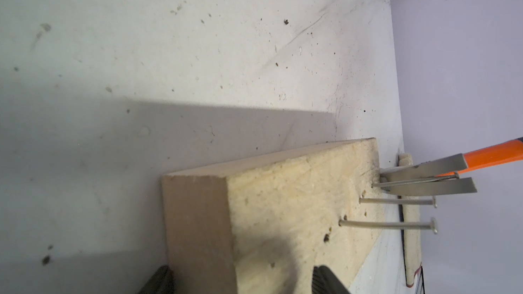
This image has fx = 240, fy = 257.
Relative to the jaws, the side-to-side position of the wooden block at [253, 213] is 0.002 m right.
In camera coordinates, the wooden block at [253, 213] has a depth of 0.081 m.
